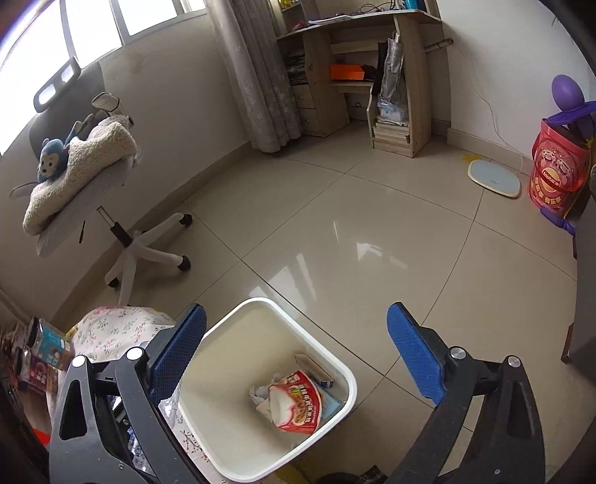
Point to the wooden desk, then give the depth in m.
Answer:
(409, 77), 0.684 m

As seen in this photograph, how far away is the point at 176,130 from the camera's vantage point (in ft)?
3.508

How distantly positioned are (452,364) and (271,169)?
1233mm

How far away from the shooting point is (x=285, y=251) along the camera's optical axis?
0.771m

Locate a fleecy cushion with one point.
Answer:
(80, 167)

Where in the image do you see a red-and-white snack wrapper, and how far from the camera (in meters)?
(298,403), 0.341 meters

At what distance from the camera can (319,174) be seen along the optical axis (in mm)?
1046

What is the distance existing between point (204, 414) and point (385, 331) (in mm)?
434

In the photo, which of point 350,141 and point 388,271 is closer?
point 388,271

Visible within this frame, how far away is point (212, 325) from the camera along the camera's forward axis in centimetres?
63.8

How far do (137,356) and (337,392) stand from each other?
45.8 centimetres

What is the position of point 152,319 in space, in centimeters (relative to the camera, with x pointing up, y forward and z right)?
(-16.5, 40.7, -31.7)

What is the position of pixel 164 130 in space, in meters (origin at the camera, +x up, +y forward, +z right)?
(0.632, 1.019, -0.751)

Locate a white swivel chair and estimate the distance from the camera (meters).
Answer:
[123, 238], 0.774 meters

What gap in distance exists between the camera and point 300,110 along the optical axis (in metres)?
1.260

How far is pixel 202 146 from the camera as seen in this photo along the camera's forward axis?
1.222 meters

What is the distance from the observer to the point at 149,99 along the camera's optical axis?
868mm

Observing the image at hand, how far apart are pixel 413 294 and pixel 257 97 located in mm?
1134

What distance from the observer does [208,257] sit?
855mm

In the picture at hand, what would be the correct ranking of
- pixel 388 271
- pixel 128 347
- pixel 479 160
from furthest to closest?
pixel 479 160 > pixel 388 271 > pixel 128 347

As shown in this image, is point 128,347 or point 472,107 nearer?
point 128,347
